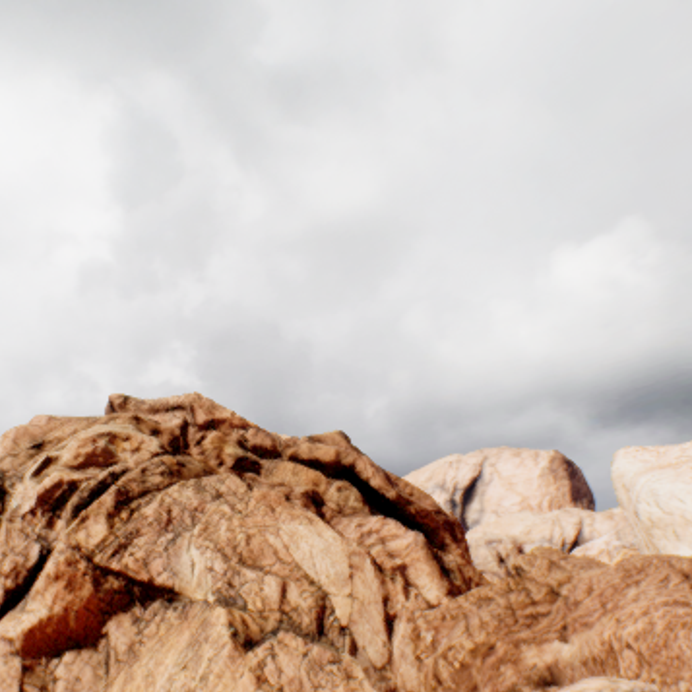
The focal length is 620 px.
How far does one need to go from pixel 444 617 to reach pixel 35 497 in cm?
1908

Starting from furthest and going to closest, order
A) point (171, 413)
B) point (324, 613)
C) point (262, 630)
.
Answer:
1. point (171, 413)
2. point (324, 613)
3. point (262, 630)

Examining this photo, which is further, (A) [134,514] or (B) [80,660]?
(A) [134,514]

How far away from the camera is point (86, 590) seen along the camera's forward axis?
24.0m

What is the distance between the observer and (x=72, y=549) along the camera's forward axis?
24591 mm

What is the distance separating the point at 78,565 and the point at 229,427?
13483mm

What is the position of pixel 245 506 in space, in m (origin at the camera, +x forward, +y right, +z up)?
(29.23, -5.06, -8.00)

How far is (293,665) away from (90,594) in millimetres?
8710

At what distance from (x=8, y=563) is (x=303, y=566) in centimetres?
1283

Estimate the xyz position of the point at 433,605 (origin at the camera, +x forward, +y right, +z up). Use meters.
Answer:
(30.55, 3.87, -12.76)

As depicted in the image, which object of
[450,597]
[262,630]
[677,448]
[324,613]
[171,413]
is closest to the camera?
[262,630]

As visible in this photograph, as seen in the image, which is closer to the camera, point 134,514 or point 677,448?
point 134,514

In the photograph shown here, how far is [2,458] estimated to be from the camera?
29208 millimetres

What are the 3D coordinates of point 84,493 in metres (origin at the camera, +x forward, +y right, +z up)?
(26.99, -12.19, -7.06)

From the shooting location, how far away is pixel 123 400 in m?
36.6

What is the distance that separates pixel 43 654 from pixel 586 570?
22591 millimetres

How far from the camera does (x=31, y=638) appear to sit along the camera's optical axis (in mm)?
22782

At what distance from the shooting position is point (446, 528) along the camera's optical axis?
44.3 m

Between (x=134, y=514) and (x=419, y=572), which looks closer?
(x=134, y=514)

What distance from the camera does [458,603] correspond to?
1155 inches

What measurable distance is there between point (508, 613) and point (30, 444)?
24.6 metres

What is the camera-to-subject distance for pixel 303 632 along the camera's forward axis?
24.9 meters

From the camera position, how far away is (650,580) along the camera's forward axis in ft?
78.5
